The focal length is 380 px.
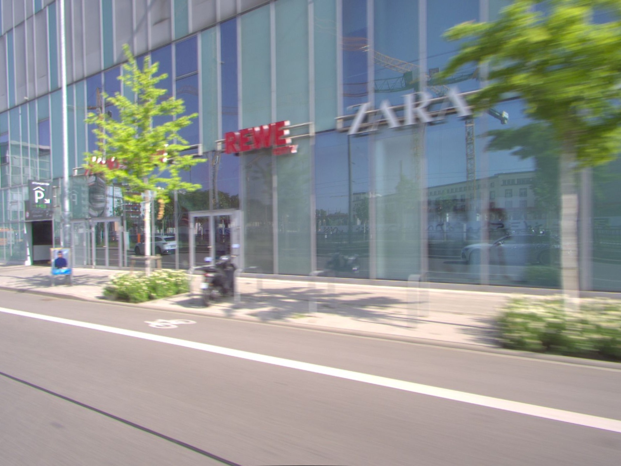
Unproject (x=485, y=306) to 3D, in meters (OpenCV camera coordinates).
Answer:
(3.75, 1.52, 8.22)

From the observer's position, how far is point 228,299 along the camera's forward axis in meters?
9.78

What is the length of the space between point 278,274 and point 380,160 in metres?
4.88

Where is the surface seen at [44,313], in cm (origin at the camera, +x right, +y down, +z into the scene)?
(-592, 173, 832)

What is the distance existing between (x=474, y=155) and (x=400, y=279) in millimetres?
4030

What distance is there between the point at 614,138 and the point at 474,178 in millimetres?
3772

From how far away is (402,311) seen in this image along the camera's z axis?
7970 millimetres

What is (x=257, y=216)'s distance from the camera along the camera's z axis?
44.6 feet

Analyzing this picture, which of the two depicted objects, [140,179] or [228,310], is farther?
[140,179]

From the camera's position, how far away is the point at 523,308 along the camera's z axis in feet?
21.1

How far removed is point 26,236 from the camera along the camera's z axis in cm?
2235

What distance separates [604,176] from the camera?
10.4m

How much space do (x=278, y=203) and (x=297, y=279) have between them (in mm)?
2553

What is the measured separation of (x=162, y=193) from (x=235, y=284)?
135 inches

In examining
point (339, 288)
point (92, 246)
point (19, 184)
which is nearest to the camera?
point (339, 288)

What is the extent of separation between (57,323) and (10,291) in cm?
709

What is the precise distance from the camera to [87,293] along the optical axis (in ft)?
36.3

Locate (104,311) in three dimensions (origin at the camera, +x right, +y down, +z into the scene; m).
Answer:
(-4.77, 1.75, 8.71)

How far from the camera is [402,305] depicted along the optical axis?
8467mm

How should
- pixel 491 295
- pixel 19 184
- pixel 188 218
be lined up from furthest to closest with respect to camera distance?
pixel 19 184 > pixel 188 218 > pixel 491 295

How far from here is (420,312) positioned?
7.84 meters

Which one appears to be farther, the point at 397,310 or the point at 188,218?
the point at 188,218

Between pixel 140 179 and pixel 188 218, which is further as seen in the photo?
pixel 188 218
